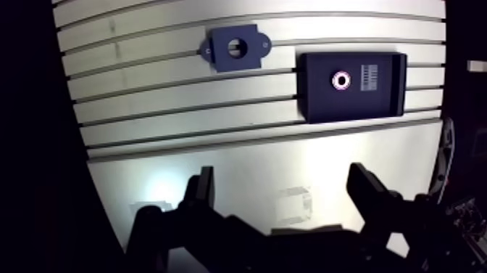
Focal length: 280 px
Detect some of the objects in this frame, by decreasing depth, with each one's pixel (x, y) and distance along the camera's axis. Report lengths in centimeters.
1. small metal ring: [335, 78]; 46.7 cm
2. blue plate with hole: [254, 46]; 43.5 cm

